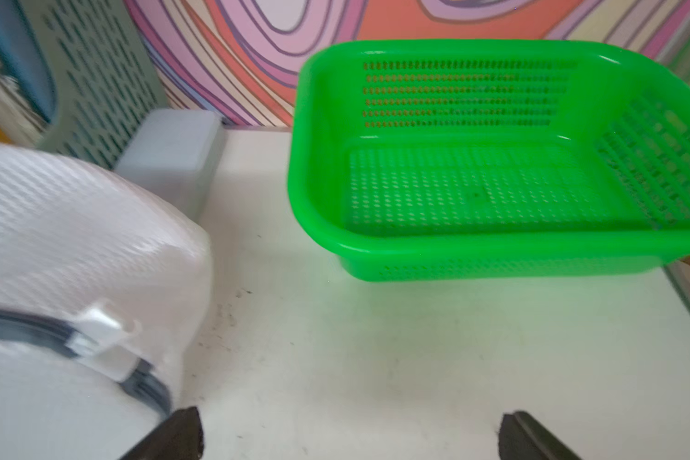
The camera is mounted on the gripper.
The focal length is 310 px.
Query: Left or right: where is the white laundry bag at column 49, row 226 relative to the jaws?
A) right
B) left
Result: B) left
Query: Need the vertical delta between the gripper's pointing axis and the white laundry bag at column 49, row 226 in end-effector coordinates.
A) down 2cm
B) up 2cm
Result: B) up 2cm
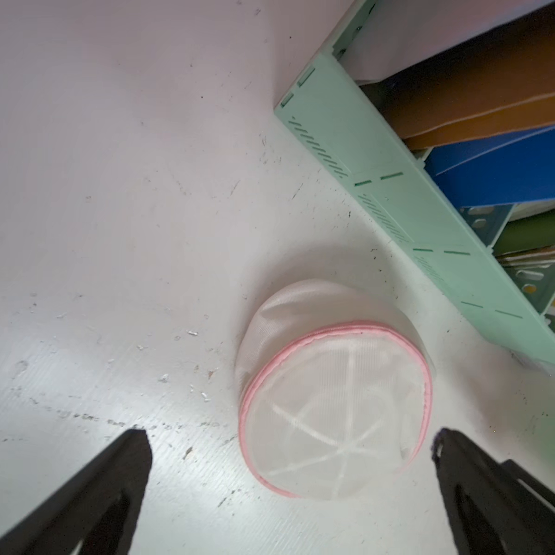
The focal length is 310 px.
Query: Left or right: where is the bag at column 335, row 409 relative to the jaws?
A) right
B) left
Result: A) right
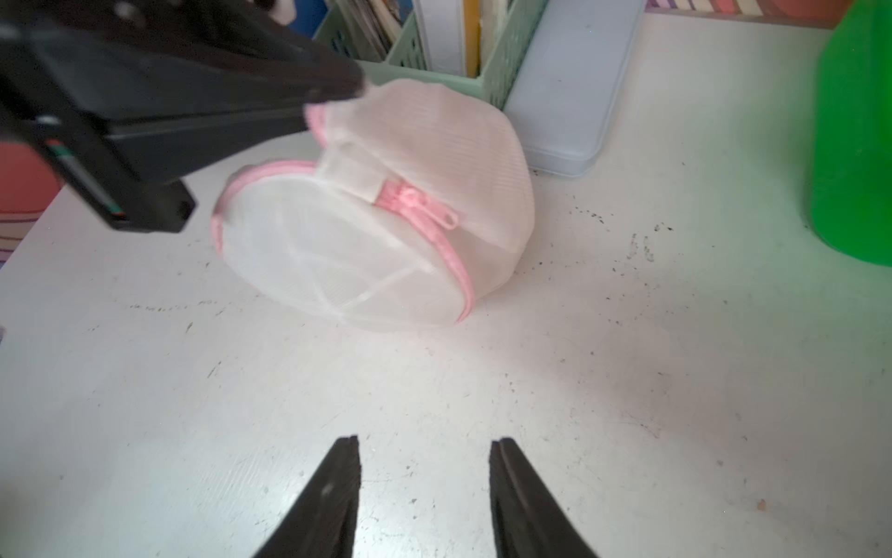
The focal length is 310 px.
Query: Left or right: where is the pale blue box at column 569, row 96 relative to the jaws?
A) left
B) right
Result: B) right
